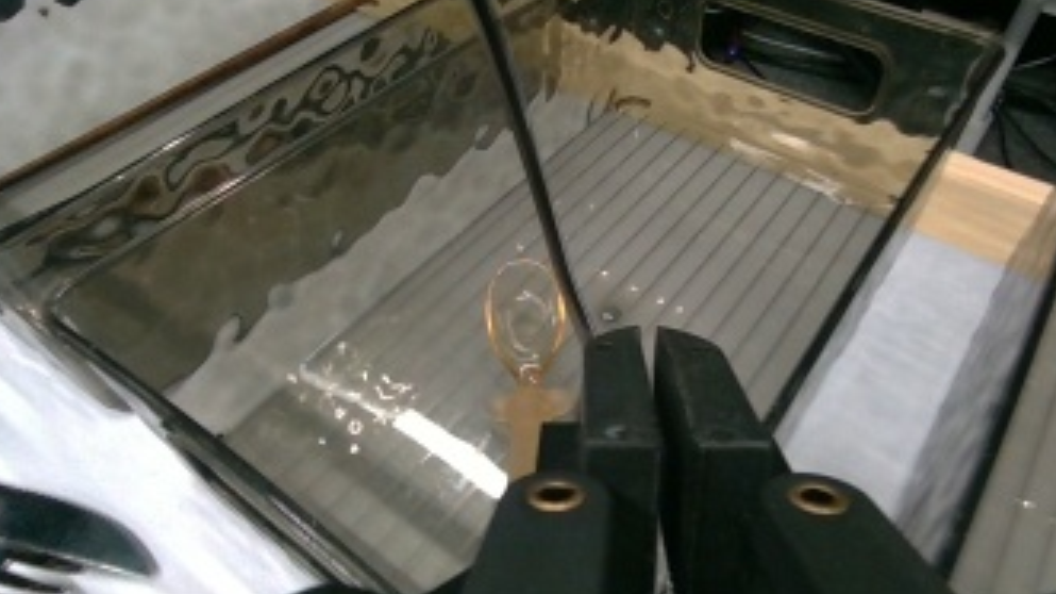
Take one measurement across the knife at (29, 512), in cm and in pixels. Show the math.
True size ≈ 1.4 cm
Opposite edges: (20, 543), (35, 494)
Size in the image = √((35 − 20)² + (543 − 494)²) = 51 px
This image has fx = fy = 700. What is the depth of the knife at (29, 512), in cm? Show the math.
Distance from the camera = focal length × true size / size in the image = 700 × 1.4 / 51 = 19.2 cm
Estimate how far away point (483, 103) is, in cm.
30.0
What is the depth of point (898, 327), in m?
0.252
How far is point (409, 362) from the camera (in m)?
0.242
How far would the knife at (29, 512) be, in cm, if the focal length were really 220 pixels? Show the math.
Distance from the camera = focal length × true size / size in the image = 220 × 1.4 / 51 = 6.0 cm
